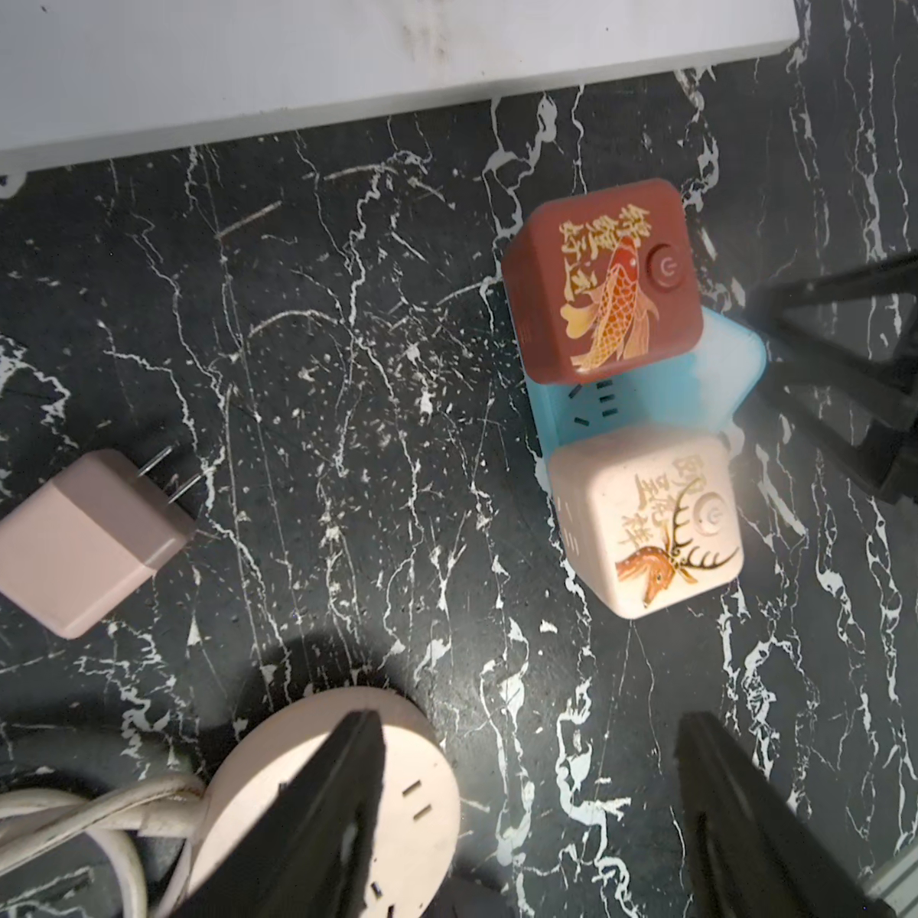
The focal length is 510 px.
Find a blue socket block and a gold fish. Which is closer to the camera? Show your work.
Blue socket block: pixel (721, 373), depth ≈ 23.7 cm
Gold fish: pixel (602, 278), depth ≈ 16.4 cm
Depths: 16.4 < 23.7
Closer: gold fish
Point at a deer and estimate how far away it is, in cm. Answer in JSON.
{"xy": [646, 521], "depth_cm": 17.5}
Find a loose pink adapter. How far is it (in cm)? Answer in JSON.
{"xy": [82, 544], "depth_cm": 16.3}
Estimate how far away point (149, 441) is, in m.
0.191
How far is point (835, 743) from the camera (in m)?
0.350
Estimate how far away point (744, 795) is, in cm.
6.9
